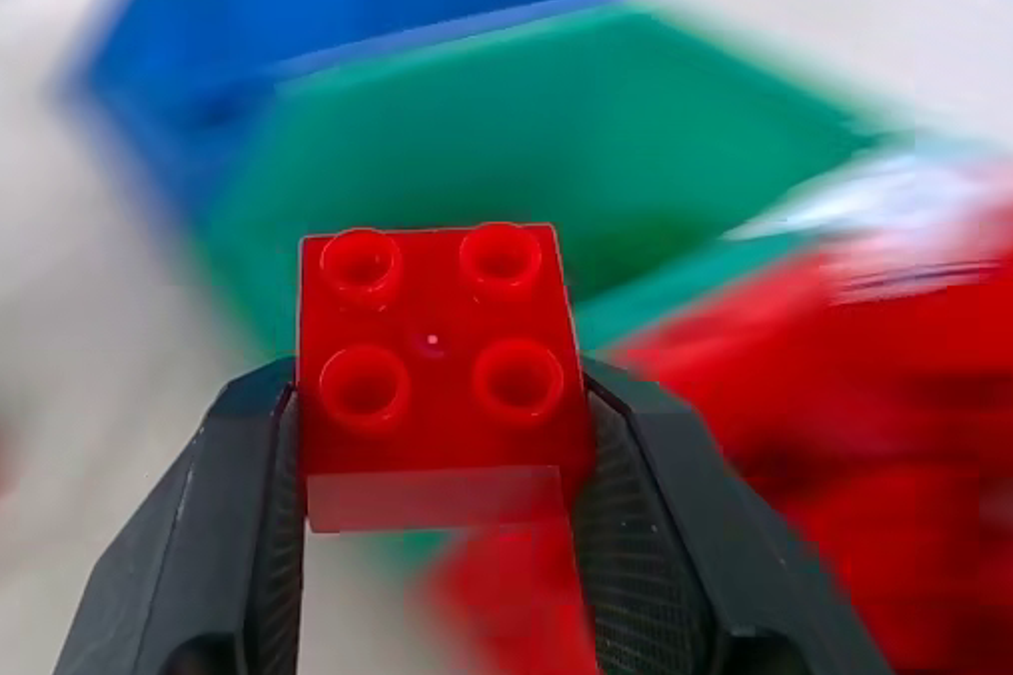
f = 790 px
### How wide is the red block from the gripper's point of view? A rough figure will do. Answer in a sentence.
The breadth of the red block is about 3 centimeters.

